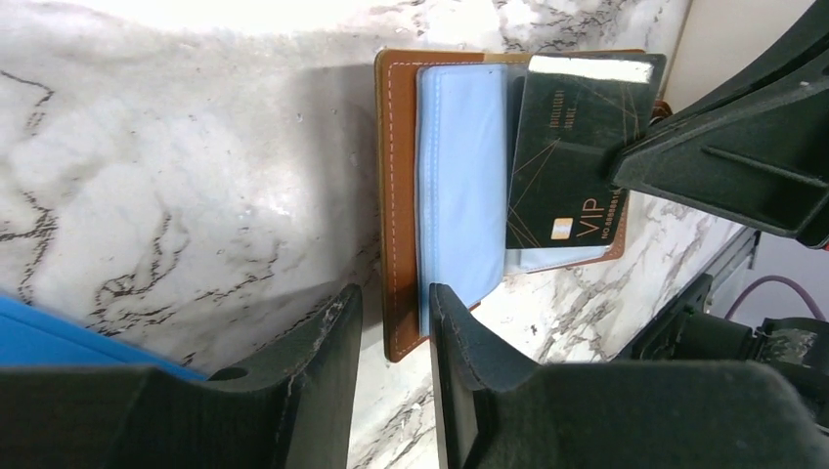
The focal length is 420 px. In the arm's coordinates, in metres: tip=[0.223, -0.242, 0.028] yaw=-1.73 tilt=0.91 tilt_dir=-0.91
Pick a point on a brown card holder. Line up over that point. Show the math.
Brown card holder: at (398, 63)
Spot straight below the gripper: (398, 293)
Offset right in the picture ≈ -0.006 m
Offset up in the picture ≈ 0.074 m
Picture right, in the arm's axes = (cos(yaw), sin(yaw)) = (cos(-1.73), sin(-1.73)) = (-0.159, -0.987)
Picture up, in the arm's axes = (-sin(yaw), cos(yaw)) = (0.987, -0.159)
Move = offset right × picture right + offset up × picture up = -0.006 × (-0.159, -0.987) + 0.074 × (0.987, -0.159) = (0.074, -0.006) m
Goal = tip + move = (0.223, -0.242) + (0.074, -0.006) = (0.297, -0.248) m
Length of the move = √(0.074² + (-0.006)²) = 0.074 m
Lined up already (within 0.02 m)? 0.074 ≥ 0.02, so no
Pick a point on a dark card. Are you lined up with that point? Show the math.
Dark card: at (589, 100)
Spot straight below the gripper: (398, 293)
Offset right in the picture ≈ 0.079 m
Offset up in the picture ≈ 0.067 m
Picture right, in the arm's axes = (cos(yaw), sin(yaw)) = (cos(-1.73), sin(-1.73)) = (-0.159, -0.987)
Picture up, in the arm's axes = (-sin(yaw), cos(yaw)) = (0.987, -0.159)
Move = offset right × picture right + offset up × picture up = 0.079 × (-0.159, -0.987) + 0.067 × (0.987, -0.159) = (0.054, -0.089) m
Goal = tip + move = (0.223, -0.242) + (0.054, -0.089) = (0.277, -0.331) m
Length of the move = √(0.054² + (-0.089)²) = 0.104 m
Lined up (within 0.02 m)? 0.104 ≥ 0.02, so no
